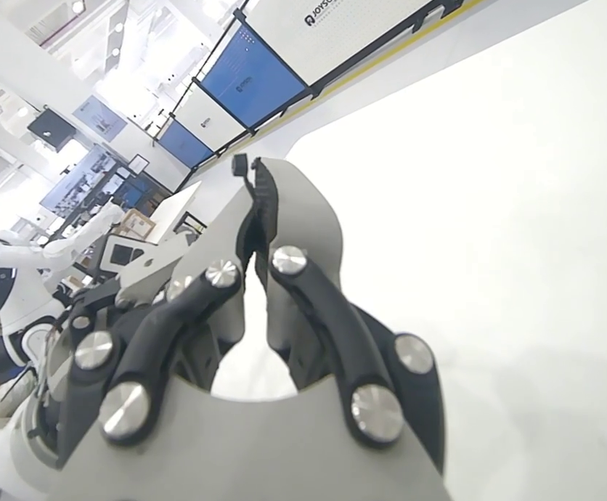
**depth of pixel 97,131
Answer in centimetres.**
Approximately 327.5 centimetres.

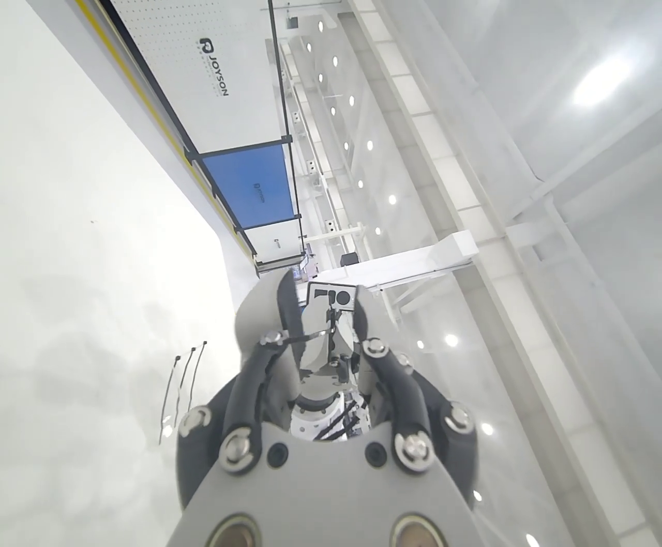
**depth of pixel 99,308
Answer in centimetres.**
Approximately 23.2 centimetres.

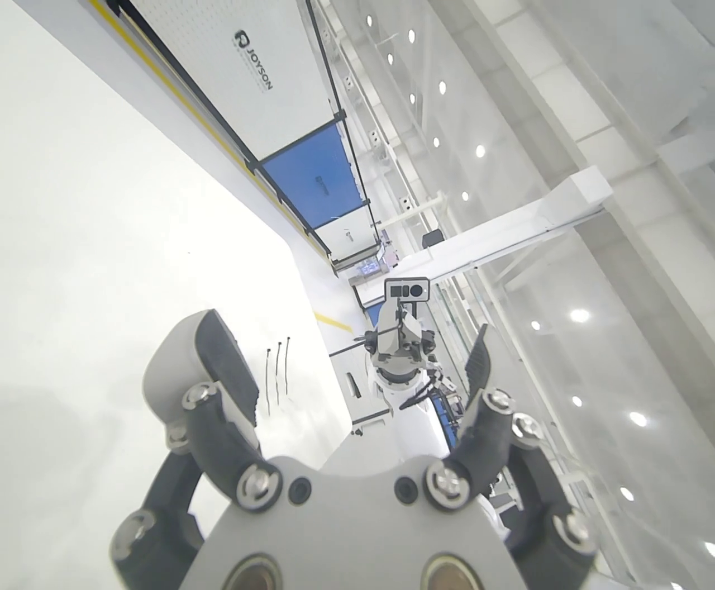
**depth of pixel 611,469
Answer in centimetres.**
Approximately 346.2 centimetres.

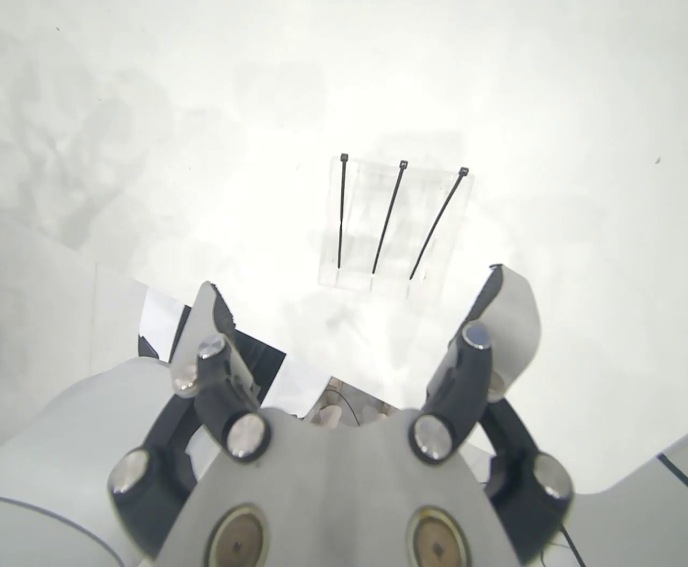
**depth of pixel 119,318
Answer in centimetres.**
Approximately 108.5 centimetres.

